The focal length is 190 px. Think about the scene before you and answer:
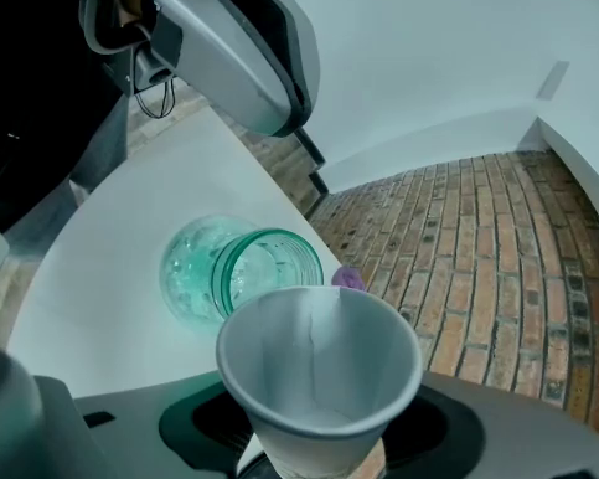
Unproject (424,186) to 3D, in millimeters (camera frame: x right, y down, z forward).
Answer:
(561, -260, 757)

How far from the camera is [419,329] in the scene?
34.9cm

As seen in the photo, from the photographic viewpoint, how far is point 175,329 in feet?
0.80

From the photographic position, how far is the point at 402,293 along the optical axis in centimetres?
45.4

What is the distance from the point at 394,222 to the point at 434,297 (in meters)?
0.38

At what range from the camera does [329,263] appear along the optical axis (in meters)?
0.46

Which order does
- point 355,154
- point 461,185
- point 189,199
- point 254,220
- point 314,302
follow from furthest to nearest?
1. point 355,154
2. point 461,185
3. point 254,220
4. point 189,199
5. point 314,302

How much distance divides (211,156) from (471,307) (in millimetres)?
607

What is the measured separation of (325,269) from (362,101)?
1089 mm

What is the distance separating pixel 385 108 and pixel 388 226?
73.2cm

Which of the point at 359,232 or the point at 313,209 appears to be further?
the point at 313,209

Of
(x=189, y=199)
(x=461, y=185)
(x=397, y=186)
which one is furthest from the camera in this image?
(x=397, y=186)

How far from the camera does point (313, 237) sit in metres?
0.44

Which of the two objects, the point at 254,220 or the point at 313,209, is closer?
the point at 254,220

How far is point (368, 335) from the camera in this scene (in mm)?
78

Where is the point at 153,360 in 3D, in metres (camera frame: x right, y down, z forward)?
(-0.231, 0.173, 0.213)

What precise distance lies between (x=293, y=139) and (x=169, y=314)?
4.968ft

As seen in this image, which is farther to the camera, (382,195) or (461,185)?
(382,195)

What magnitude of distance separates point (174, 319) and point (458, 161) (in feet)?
3.92

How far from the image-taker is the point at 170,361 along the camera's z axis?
0.23 meters

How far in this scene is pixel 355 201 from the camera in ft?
3.55

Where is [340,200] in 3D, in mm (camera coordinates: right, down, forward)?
(268, -264, 1242)

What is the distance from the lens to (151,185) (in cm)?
25.2
